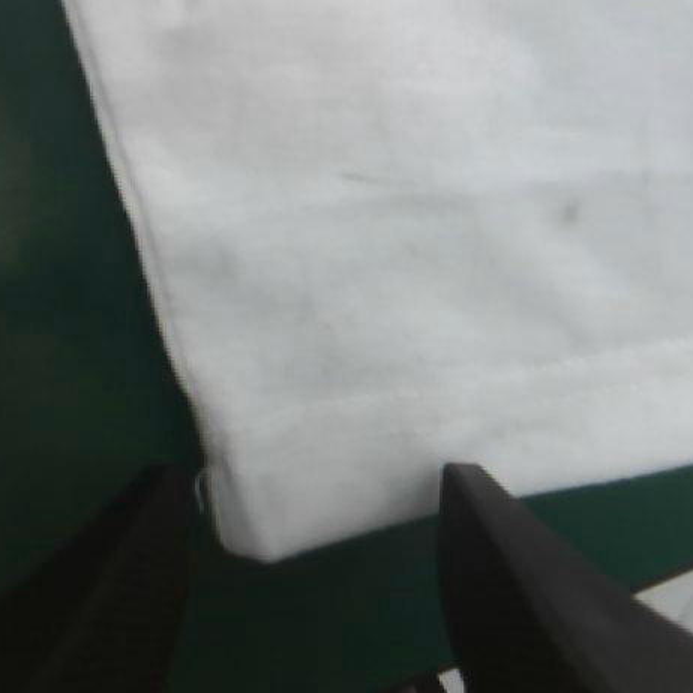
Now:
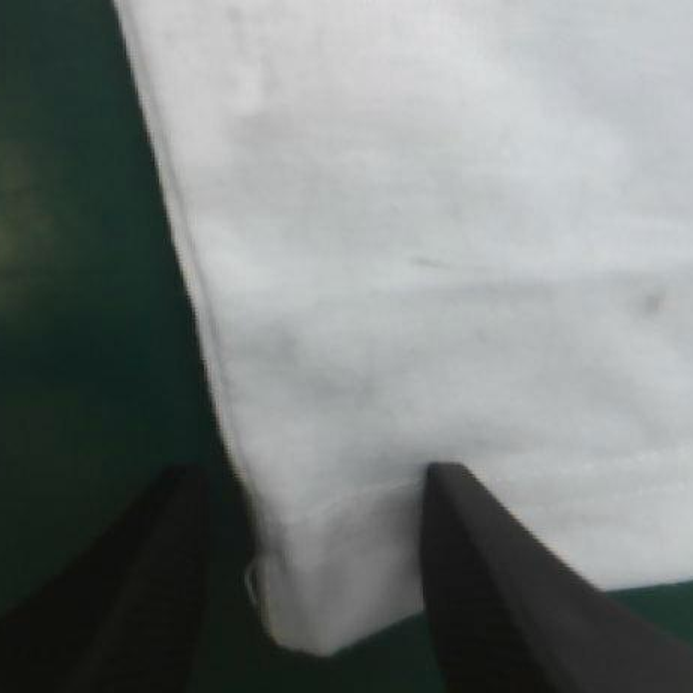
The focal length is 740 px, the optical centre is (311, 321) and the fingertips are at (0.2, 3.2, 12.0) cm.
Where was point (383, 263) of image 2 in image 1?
[313, 178]
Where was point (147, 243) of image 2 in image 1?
[83, 160]
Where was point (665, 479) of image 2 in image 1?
[592, 383]
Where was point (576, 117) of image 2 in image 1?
[489, 32]
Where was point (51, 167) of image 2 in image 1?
out of view
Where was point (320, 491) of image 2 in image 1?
[264, 403]
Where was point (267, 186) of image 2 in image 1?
[196, 104]
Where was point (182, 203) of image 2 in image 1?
[113, 118]
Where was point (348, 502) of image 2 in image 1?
[293, 415]
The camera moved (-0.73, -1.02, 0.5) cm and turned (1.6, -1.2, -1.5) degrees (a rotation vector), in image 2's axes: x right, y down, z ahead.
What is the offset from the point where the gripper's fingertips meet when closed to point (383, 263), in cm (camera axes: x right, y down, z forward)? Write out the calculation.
In image 1: (313, 178)
Lens distortion: small
Without the rotation = (313, 178) rotated by (-1.6, 1.2, 1.5) degrees = (332, 200)
Shift in y = 200 - 263 = -63 px
Pixels from centre = 200 - 321 = -121 px
Depth = (focal length * move down - pixels from centre * move ahead) / shift = (740 * (-1.02) - (-121) * 0.5) / (-63) = (-754.8 - (-60.5)) / (-63) = -694.3 / (-63) = 11.0 cm
Right of the camera = (x - centre x) * depth / focal length = (383 - 311) * 11.0 / 740 = 1.1 cm
Down from the camera = (y - centre y) * depth / focal length = (263 - 321) * 11.0 / 740 = -0.9 cm
Offset = (right, down, depth) - fingertips = (1.1, -0.9, 11.0) - (0.2, 3.2, 12.0) = (0.9, -4.1, -1.0) cm
Between the fingers? no
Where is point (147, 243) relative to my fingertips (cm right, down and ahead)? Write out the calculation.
In image 1: (83, 160)
Lens distortion: small
Without the rotation = (83, 160) rotated by (-1.6, 1.2, 1.5) degrees = (105, 177)
Shift in y = 177 - 243 = -66 px
Pixels from centre = 177 - 321 = -144 px
Depth = (focal length * move down - pixels from centre * move ahead) / shift = (740 * (-1.02) - (-144) * 0.5) / (-66) = (-754.8 - (-72)) / (-66) = -682.8 / (-66) = 10.3 cm
Right of the camera = (x - centre x) * depth / focal length = (147 - 311) * 10.3 / 740 = -2.3 cm
Down from the camera = (y - centre y) * depth / focal length = (243 - 321) * 10.3 / 740 = -1.1 cm
Offset = (right, down, depth) - fingertips = (-2.3, -1.1, 10.3) - (0.2, 3.2, 12.0) = (-2.5, -4.3, -1.7) cm
Between the fingers? no
